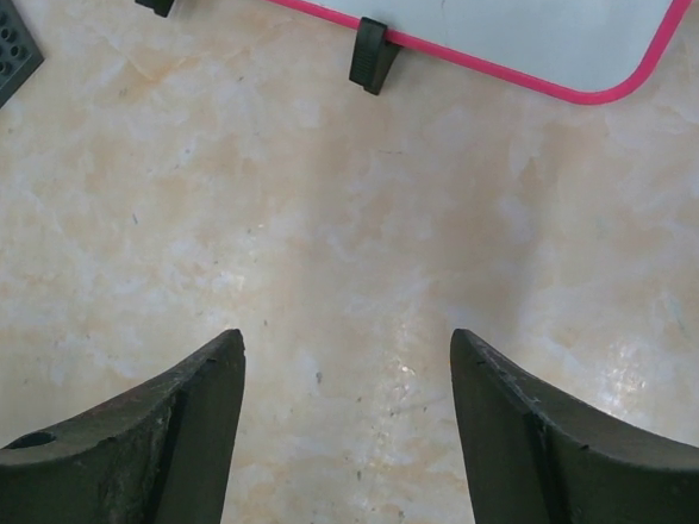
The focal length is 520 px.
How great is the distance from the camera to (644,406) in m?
0.232

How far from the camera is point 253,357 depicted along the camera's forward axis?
300 millimetres

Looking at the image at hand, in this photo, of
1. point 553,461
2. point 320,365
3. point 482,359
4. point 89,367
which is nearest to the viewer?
point 553,461

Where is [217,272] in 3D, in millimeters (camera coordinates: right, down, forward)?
(-79, 6, 310)

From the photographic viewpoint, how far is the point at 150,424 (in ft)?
0.258

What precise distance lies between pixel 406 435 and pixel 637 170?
17.3 centimetres

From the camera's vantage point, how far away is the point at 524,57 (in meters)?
0.226

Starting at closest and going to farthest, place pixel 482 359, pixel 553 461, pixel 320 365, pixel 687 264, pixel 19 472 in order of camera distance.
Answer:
pixel 19 472 → pixel 553 461 → pixel 482 359 → pixel 687 264 → pixel 320 365

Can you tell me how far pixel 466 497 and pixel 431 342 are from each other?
0.080m

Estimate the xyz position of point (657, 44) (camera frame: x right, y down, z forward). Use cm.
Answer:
(11.9, -8.4, 19.5)

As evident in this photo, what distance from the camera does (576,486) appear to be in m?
0.060

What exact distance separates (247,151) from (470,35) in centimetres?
14.2

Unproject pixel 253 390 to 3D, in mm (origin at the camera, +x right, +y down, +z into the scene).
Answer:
(-56, 74, 299)

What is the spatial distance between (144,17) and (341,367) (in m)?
0.256

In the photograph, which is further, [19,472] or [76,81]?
[76,81]

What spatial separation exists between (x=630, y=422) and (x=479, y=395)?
0.169m

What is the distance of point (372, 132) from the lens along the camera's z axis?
0.281 m

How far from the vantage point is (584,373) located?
0.792 ft

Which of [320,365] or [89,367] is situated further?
[89,367]

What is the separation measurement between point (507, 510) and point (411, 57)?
24.2 centimetres

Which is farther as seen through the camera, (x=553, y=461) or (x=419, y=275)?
(x=419, y=275)

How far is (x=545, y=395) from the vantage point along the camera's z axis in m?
0.093

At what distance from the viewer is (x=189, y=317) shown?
0.315 metres
